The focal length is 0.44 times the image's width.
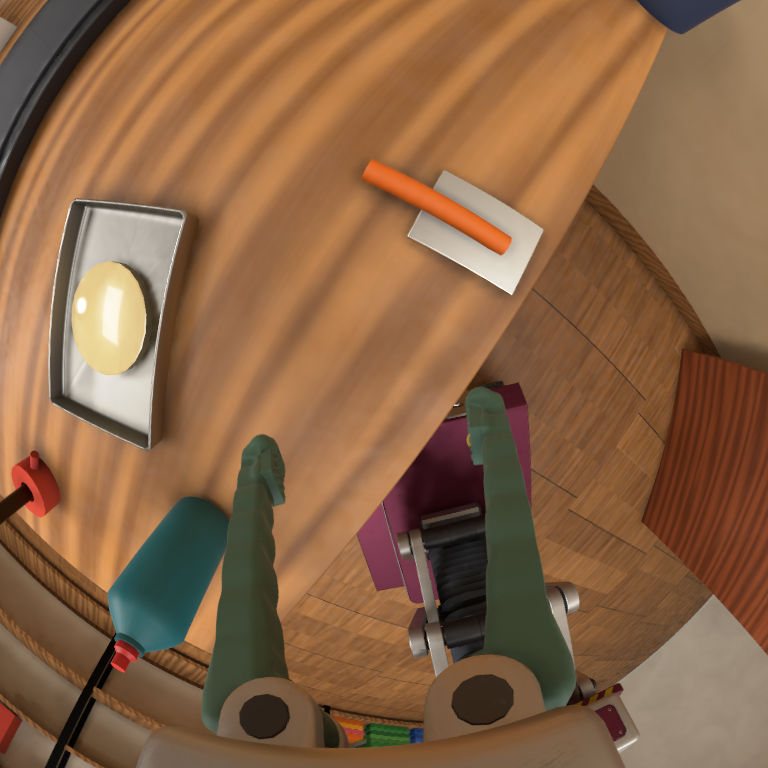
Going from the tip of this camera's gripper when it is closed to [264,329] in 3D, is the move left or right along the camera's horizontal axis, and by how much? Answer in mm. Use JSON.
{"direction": "left", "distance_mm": 75}

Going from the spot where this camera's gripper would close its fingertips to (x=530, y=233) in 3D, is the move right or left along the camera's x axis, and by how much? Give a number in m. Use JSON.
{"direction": "right", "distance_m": 0.105}

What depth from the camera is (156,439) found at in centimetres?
22.2

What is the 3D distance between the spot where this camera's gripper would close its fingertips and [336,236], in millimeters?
128

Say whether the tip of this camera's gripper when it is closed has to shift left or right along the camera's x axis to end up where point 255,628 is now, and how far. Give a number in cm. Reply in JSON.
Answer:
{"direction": "left", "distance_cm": 2.2}

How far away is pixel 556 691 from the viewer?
32mm

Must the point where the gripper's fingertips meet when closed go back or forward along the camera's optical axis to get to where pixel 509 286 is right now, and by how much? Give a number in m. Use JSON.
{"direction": "forward", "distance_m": 0.037}

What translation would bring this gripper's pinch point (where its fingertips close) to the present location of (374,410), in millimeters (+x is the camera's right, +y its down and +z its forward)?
(-1, -7, 65)

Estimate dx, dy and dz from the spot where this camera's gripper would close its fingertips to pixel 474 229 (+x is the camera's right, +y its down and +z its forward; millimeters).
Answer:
(63, -122, 21)

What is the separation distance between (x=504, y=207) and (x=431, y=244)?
0.06 meters

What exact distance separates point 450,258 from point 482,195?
5.1 centimetres

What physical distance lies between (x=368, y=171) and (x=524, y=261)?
117 millimetres

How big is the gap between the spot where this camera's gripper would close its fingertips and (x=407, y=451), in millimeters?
82

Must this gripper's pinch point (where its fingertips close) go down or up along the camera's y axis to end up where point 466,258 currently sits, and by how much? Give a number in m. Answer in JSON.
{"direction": "up", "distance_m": 0.106}

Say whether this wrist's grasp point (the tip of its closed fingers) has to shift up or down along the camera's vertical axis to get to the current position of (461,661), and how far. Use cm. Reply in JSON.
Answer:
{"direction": "down", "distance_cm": 2.0}

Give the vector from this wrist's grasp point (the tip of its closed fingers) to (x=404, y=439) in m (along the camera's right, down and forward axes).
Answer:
(0.021, 0.015, 0.072)

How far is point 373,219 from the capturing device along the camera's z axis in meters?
0.20

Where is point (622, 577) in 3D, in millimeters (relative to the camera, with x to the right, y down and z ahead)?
(1336, 1084, 1349)

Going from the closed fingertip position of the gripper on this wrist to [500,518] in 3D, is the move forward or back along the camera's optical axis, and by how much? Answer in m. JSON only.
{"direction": "back", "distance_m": 0.094}

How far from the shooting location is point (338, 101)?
0.584 ft
